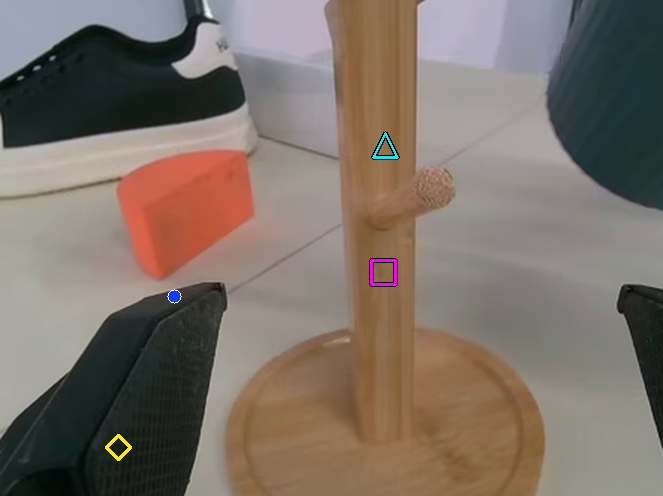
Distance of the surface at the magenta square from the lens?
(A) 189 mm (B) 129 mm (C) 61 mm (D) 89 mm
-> A
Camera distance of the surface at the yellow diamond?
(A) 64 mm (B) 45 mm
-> A
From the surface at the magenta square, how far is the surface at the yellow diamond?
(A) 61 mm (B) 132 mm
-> B
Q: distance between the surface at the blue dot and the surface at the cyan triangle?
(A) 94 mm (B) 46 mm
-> A
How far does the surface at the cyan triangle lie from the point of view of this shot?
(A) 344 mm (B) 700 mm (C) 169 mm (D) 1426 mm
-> C
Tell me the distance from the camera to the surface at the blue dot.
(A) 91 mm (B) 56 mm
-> A
